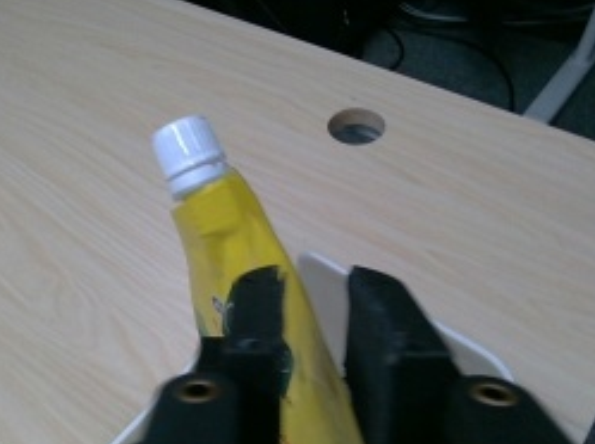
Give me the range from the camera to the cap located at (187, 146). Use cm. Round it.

From where the picture was taken, the cap located at (187, 146) is about 15 cm away.

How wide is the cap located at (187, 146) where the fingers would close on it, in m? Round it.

For the cap located at (187, 146), the width is 0.02 m.

